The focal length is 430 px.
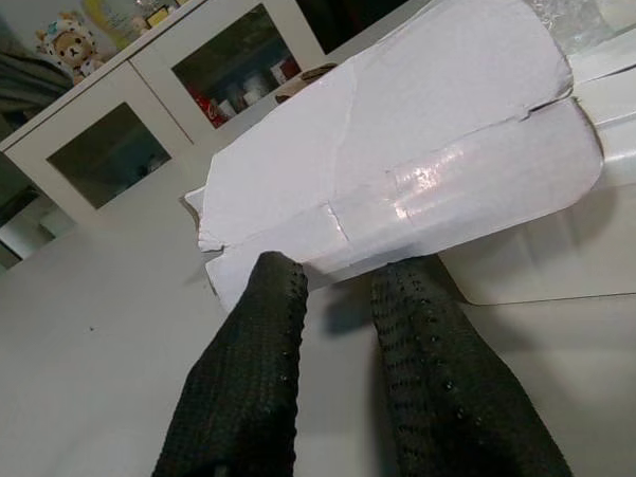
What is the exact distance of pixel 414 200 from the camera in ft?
0.322

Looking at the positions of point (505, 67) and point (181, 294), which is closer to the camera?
point (505, 67)

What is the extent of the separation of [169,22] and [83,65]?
325 mm

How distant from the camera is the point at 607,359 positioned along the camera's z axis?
3.83 inches

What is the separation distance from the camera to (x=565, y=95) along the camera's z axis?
85 mm

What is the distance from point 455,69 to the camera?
106mm

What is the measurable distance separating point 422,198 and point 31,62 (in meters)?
1.255

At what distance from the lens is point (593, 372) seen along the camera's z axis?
0.097 metres

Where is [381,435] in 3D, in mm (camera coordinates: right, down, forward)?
(16, 51, 111)

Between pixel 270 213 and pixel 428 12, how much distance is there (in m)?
0.075

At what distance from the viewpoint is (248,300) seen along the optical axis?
0.257 feet

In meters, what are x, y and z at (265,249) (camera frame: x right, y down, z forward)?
(-0.015, 0.003, 0.124)

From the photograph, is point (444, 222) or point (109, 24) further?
point (109, 24)

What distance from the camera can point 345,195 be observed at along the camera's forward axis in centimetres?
10.9

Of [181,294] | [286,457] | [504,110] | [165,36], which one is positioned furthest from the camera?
[165,36]

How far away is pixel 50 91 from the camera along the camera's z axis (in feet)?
3.437

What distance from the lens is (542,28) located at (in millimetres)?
95

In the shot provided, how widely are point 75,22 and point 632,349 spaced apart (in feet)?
4.147

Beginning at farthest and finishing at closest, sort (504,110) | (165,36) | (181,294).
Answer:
(165,36), (181,294), (504,110)

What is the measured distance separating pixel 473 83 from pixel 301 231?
5.6cm

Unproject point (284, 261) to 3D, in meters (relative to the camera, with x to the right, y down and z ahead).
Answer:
(-0.008, 0.006, 0.103)

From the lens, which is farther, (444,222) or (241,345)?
(444,222)
